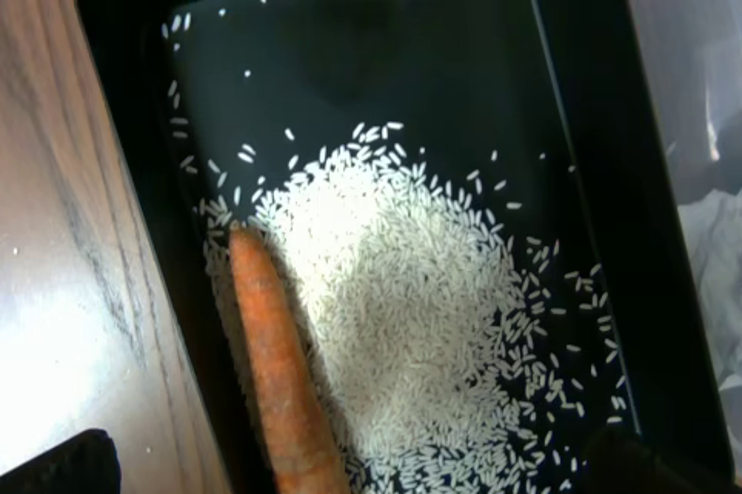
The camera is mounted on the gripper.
from the fingertips, is the carrot stick at column 311, row 482 under 20 centimetres away Yep
